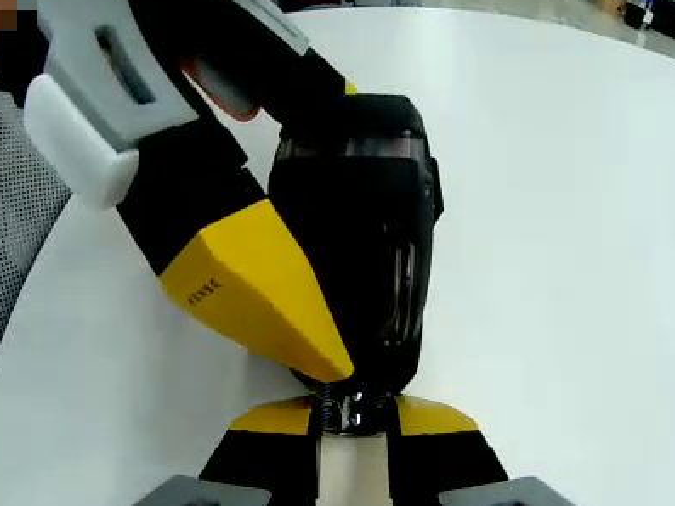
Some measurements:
Prompt: In terms of distance from the camera, does the spot at pixel (332, 17) exceed the spot at pixel (595, 454)?
Response: yes

Prompt: Could you figure out which of the case at (364, 221) and the spot at pixel (254, 157) is farther away? Answer in a sentence.
Response: The spot at pixel (254, 157) is more distant.

Prompt: In this picture, how far from the camera is the blade at (356, 399) in millimetres? Answer in a sentence.
Response: The depth is 110 mm.

Prompt: Please compute the straight-line distance between the case at (364, 221) and the blade at (356, 399). Give it in millimetres. Tell me briefly.
Response: Around 61 mm, point to point.

Prompt: How far does the spot at pixel (70, 374) lie from the point of view of this shot in millimetres? Answer in a sentence.
Response: It's roughly 140 mm from the lens.

Prompt: Please tell me the depth of the spot at pixel (298, 381) as seen from the camera. Give it in millimetres. Tell me briefly.
Response: Approximately 136 mm.

